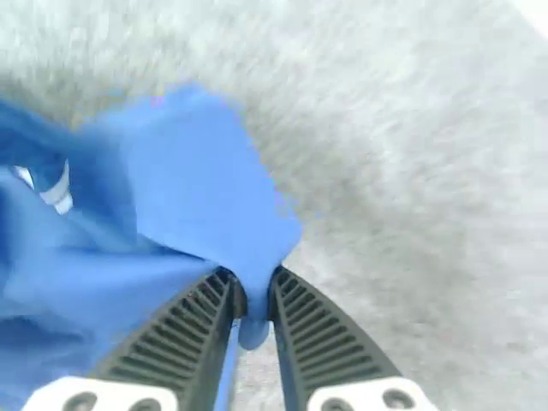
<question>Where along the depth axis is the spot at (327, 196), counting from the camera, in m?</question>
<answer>0.283</answer>
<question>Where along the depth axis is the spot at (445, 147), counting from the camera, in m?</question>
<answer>0.300</answer>
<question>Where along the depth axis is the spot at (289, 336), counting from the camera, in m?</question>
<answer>0.098</answer>
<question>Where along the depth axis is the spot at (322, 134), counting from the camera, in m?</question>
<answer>0.283</answer>
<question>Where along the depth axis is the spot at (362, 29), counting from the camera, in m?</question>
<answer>0.288</answer>
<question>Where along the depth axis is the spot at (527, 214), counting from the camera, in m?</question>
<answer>0.312</answer>
